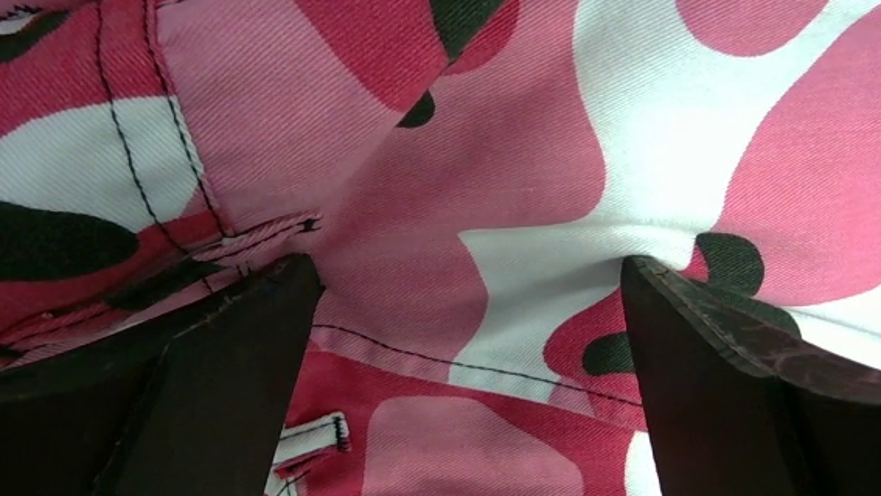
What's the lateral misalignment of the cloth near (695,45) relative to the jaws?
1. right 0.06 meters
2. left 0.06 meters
1
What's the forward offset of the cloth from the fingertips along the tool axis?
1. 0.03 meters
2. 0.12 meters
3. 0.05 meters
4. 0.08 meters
3
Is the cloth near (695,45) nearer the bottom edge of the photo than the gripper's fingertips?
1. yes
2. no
2
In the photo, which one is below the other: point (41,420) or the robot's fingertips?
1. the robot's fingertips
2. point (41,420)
2
